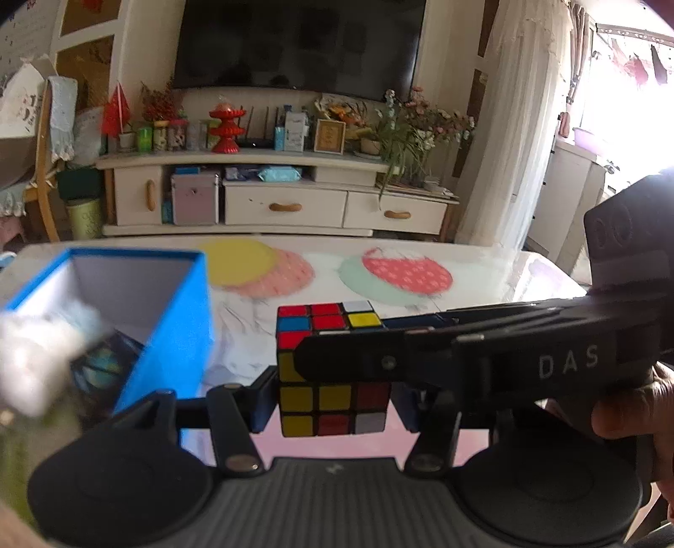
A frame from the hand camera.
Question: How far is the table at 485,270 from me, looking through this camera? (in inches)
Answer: 20.8

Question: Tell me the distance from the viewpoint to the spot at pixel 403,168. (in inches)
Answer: 55.1

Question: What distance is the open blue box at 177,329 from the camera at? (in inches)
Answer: 7.5

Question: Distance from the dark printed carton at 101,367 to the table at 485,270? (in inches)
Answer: 22.4

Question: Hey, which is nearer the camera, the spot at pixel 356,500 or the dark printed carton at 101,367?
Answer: spot at pixel 356,500

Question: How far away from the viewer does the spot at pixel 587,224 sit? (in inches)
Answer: 5.4

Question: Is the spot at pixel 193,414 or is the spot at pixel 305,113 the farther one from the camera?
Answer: spot at pixel 305,113

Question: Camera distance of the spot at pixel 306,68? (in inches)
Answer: 47.8

